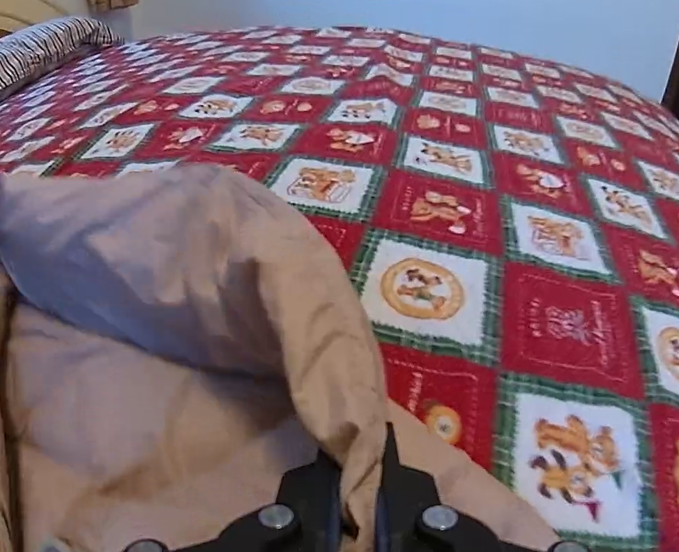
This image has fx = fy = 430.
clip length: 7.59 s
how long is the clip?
7.59 s
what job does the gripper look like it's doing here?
It seems to be handling or folding a piece of fabric on a bed.
Tell me if the beige jacket @ (100, 407) is nearer to the camera than 37 centimeters.
Yes.
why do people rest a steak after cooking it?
Resting helps the meat hold on to its juices when it's cut.
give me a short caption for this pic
Gripper holding cloth over a bed
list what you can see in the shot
beige cloth, patterned bedspread, striped pillow, black gripper, pale wall
Farther one, point (482, 24) or point (88, 377)? Use a full sentence.
As for point (482, 24) and point (88, 377), the farther away is point (482, 24).
